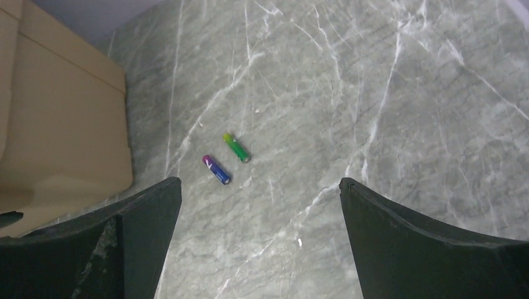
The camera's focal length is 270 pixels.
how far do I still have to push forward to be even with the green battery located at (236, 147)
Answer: 115 mm
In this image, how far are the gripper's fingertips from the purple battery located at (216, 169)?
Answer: 166 mm
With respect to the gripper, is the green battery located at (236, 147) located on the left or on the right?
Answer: left
